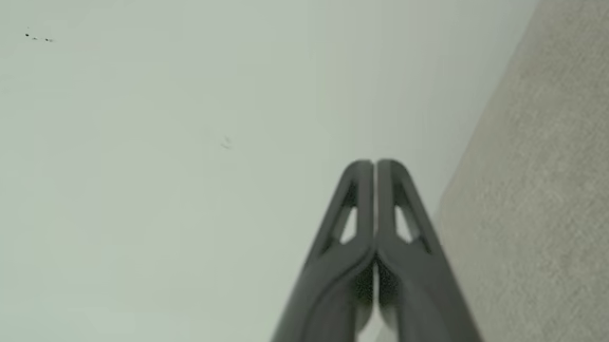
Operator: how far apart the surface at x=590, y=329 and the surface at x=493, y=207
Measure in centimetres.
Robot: 14.5 cm.
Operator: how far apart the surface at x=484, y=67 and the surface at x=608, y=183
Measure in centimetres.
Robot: 41.4 cm.
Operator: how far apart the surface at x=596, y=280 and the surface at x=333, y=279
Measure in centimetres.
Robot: 19.5 cm.
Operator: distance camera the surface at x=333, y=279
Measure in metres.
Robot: 0.078 m.
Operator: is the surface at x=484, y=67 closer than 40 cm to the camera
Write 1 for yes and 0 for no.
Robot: 0
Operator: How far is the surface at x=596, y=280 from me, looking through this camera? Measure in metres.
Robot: 0.221 m.
